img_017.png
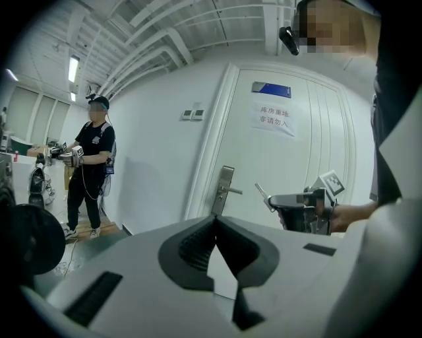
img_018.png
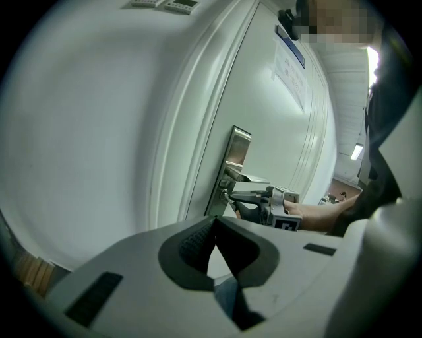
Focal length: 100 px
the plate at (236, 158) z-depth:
30cm
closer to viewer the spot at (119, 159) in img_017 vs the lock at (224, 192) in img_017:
the lock at (224, 192) in img_017
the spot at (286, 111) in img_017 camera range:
53cm
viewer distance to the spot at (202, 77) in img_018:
18cm
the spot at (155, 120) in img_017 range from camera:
93cm
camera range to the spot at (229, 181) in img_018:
31cm
